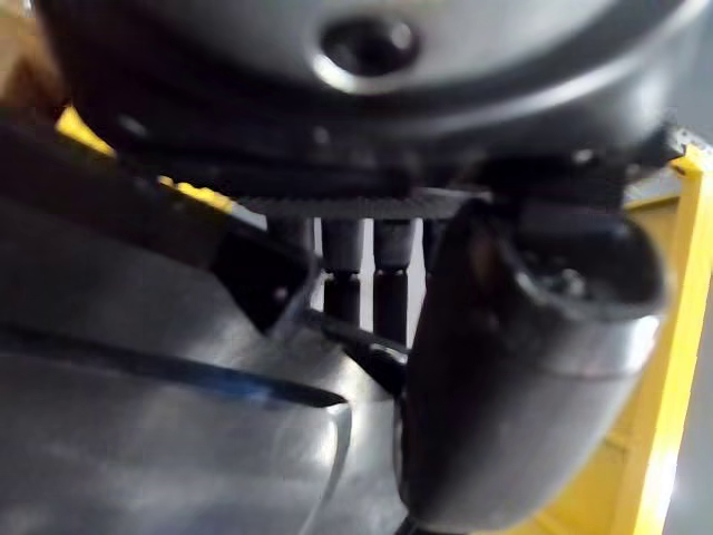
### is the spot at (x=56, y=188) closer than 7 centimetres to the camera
yes

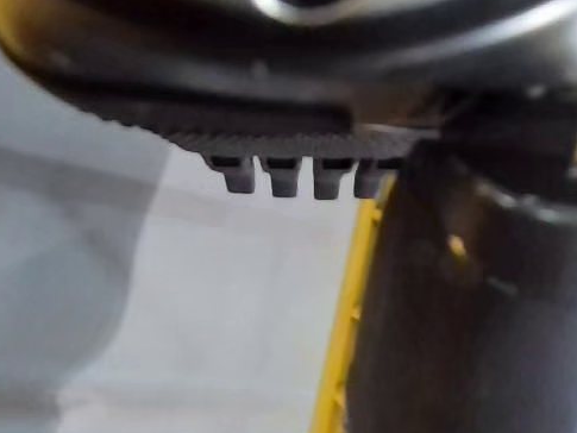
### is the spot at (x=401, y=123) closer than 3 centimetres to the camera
no

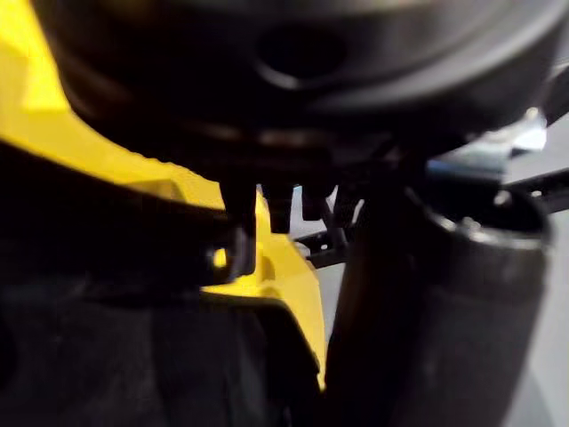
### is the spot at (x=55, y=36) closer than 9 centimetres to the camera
yes

